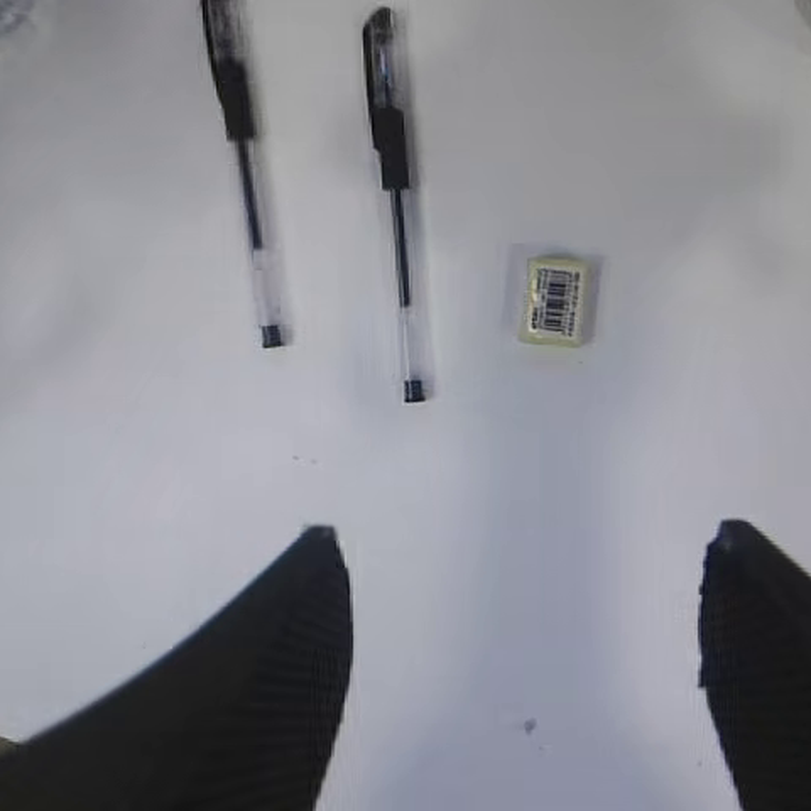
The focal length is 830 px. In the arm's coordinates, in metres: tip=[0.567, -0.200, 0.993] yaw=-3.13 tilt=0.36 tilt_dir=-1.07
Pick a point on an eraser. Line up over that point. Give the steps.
Eraser: pixel (556, 299)
Where the gripper would land: (599, 384)
Gap right in the picture ≈ -0.015 m
Gap up in the picture ≈ 0.032 m
Picture right, in the arm's axes = (cos(yaw), sin(yaw)) = (cos(-3.13), sin(-3.13)) = (-1.000, -0.012)
Picture up, in the arm's axes = (-sin(yaw), cos(yaw)) = (0.012, -1.000)
Move = gap right × picture right + gap up × picture up = -0.015 × (-1.000, -0.012) + 0.032 × (0.012, -1.000) = (0.015, -0.032) m
Goal = tip + move = (0.567, -0.200) + (0.015, -0.032) = (0.582, -0.232) m
Distance to move = √(0.015² + (-0.032)²) = 0.035 m
Lined up before moving (within 0.02 m)? 0.035 ≥ 0.02, so no
